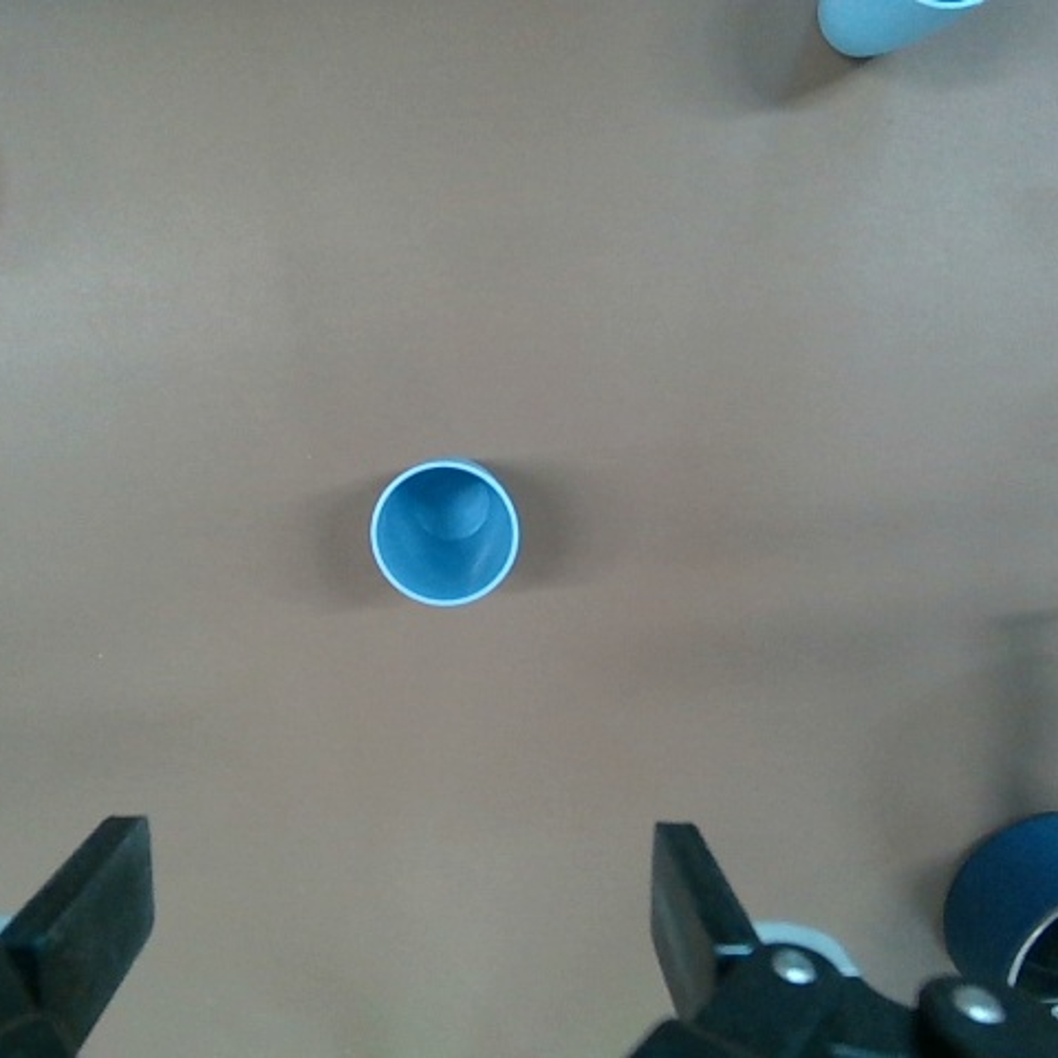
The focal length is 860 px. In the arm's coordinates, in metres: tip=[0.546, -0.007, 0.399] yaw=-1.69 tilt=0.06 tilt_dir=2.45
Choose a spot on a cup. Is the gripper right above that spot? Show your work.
Cup: pixel (444, 519)
Spot straight below the gripper: (463, 523)
Offset right in the picture ≈ -0.012 m
Offset up in the picture ≈ 0.004 m
Picture right, in the arm's axes = (cos(yaw), sin(yaw)) = (cos(-1.69), sin(-1.69)) = (-0.119, -0.993)
Picture up, in the arm's axes = (-sin(yaw), cos(yaw)) = (0.993, -0.119)
Move = offset right × picture right + offset up × picture up = -0.012 × (-0.119, -0.993) + 0.004 × (0.993, -0.119) = (0.005, 0.011) m
Goal = tip + move = (0.546, -0.007) + (0.005, 0.011) = (0.551, 0.004) m
Length of the move = √(0.005² + 0.011²) = 0.012 m
Lined up (within 0.02 m)? 0.012 < 0.02, so yes
